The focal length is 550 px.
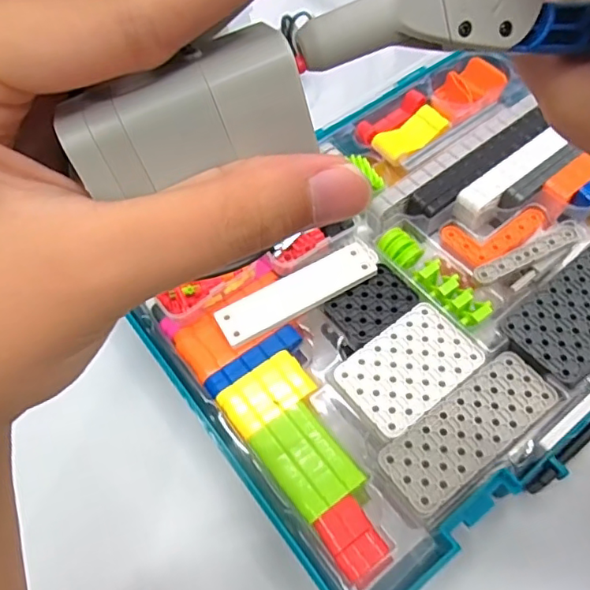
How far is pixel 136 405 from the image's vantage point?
0.349 m

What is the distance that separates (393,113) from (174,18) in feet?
1.168

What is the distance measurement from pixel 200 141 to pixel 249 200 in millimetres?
18

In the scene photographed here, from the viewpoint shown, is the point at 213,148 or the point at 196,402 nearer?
the point at 213,148

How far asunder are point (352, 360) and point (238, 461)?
0.084m

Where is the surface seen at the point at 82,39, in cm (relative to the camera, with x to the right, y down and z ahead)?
(-3.6, -4.4, 9.3)

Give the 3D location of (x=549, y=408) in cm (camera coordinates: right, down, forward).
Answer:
(13.7, 6.1, 29.4)

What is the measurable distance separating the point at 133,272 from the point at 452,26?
9.4 cm

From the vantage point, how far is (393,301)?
333mm

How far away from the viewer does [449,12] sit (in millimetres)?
128

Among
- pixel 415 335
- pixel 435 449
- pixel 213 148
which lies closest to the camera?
pixel 213 148

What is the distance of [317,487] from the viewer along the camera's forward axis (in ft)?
0.916

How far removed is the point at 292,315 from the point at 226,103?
8.78 inches

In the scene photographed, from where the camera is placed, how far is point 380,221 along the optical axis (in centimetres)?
36.9

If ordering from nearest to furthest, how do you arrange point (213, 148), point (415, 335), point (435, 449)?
point (213, 148) < point (435, 449) < point (415, 335)

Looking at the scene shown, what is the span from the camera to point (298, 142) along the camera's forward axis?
122mm

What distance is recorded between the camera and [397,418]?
295mm

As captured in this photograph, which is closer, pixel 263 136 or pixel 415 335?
pixel 263 136

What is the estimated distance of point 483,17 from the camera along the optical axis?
0.130m

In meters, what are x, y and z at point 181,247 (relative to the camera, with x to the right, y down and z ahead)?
(-0.023, -0.009, 0.109)

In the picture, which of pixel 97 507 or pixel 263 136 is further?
pixel 97 507

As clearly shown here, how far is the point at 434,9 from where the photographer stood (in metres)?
0.128

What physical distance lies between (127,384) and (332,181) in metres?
0.277
